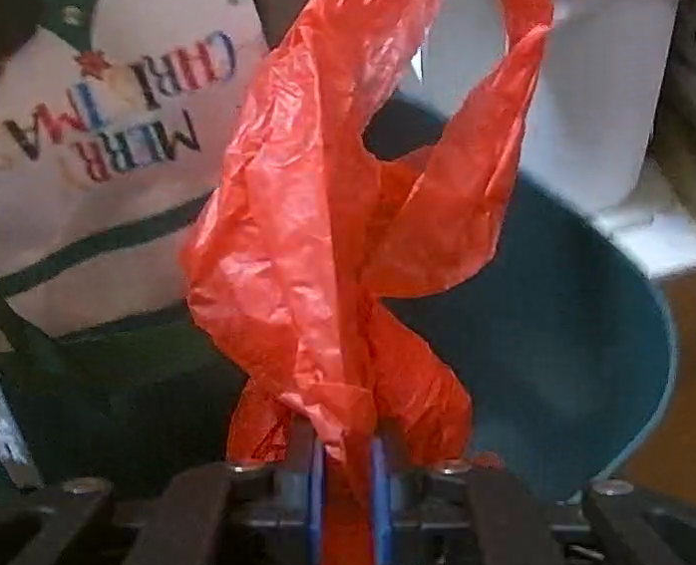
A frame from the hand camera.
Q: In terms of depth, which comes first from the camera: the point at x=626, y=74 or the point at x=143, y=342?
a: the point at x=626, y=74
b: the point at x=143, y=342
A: b: the point at x=143, y=342
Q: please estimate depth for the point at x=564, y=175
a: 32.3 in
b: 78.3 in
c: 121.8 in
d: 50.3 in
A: a: 32.3 in
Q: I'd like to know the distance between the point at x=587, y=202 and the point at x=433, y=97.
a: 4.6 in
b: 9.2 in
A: b: 9.2 in
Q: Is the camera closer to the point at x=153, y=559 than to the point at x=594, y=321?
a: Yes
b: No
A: a: Yes
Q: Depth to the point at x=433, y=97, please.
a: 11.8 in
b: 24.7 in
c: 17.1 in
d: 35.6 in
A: d: 35.6 in
